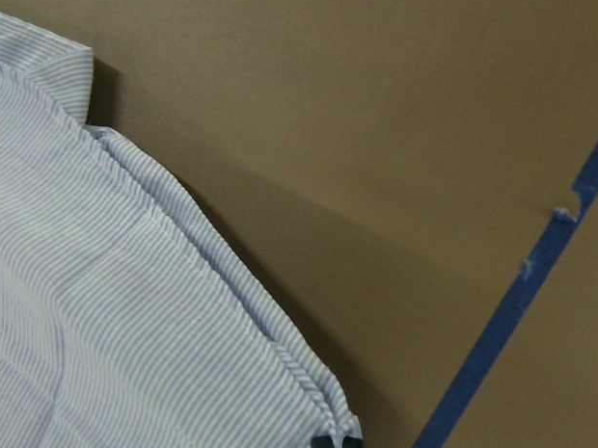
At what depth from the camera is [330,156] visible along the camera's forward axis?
0.198m

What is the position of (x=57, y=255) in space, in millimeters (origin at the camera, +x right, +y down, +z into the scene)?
(-98, 13, 180)

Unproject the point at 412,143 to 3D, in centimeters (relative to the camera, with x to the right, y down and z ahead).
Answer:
(4.8, -3.5, 19.0)

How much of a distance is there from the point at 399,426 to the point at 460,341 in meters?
0.045

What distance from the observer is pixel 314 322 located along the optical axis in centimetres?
19.8

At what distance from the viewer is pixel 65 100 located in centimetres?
20.3

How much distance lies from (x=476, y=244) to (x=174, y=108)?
5.95 inches

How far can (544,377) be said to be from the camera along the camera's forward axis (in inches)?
7.01

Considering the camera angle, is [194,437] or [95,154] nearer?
[194,437]

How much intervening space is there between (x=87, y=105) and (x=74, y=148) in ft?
0.098

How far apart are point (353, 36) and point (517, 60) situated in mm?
68

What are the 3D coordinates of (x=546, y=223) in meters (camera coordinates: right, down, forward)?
(0.099, 0.000, 0.178)

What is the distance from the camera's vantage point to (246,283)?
0.175 meters

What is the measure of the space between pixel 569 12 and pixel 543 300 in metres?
0.116

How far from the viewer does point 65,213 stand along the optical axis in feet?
0.610

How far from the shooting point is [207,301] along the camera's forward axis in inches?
6.54

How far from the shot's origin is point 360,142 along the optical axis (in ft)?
0.639

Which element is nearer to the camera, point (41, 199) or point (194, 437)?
point (194, 437)

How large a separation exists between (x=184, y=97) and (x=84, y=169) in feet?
0.188

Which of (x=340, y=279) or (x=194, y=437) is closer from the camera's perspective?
(x=194, y=437)

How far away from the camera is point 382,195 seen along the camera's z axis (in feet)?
0.632
